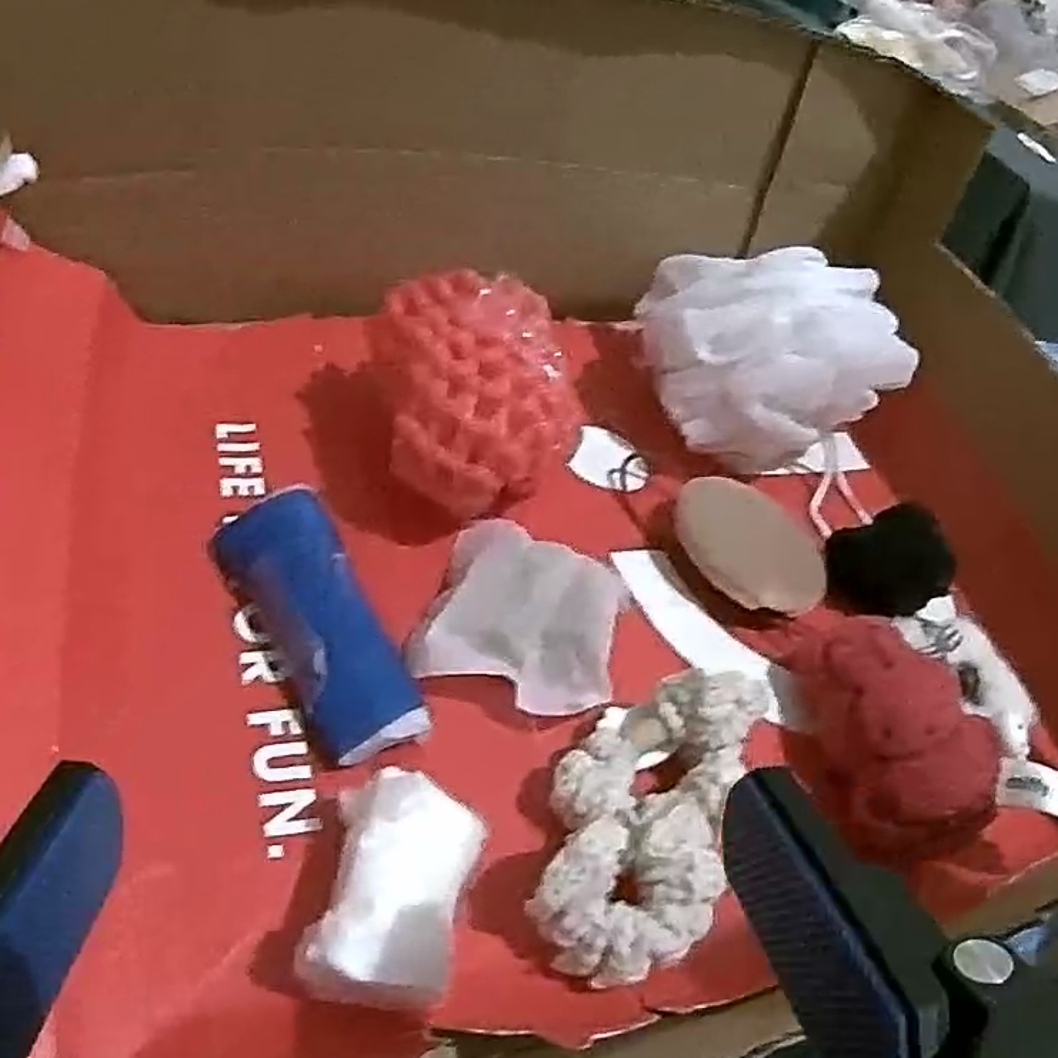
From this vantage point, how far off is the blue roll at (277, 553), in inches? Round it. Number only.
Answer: 9
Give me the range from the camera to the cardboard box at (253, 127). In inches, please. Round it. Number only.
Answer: 10
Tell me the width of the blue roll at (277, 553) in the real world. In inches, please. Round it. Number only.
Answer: 1
